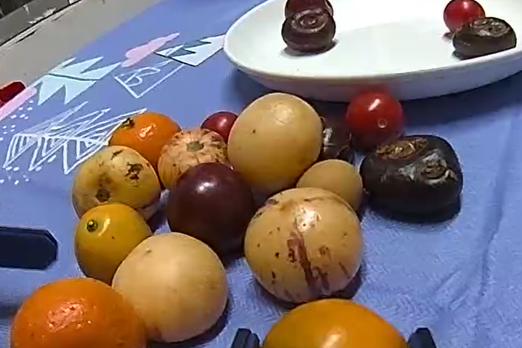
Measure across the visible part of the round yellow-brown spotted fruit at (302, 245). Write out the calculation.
Real size: about 4.2 cm
Endpoints: (244, 245), (361, 245)
Apparent size = 361 - 244 = 117 px
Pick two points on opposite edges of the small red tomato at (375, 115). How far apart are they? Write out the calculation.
Real size: about 2.9 cm
Endpoints: (349, 128), (401, 104)
Apparent size = sqrt((401 - 349)^2 + (128 - 104)^2) = 57 px
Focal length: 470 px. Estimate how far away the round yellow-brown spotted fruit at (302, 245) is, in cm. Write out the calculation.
Depth = focal length * real size / apparent size = 470 * 4.2 / 117 = 16.9 cm
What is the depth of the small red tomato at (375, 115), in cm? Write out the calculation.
Depth = focal length * real size / apparent size = 470 * 2.9 / 57 = 23.9 cm
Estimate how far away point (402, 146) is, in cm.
20.3
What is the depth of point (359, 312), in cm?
11.4
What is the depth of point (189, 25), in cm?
53.4
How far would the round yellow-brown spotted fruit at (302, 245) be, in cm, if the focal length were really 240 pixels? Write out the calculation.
Depth = focal length * real size / apparent size = 240 * 4.2 / 117 = 8.6 cm
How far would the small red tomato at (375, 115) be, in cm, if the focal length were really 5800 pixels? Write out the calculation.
Depth = focal length * real size / apparent size = 5800 * 2.9 / 57 = 295.1 cm
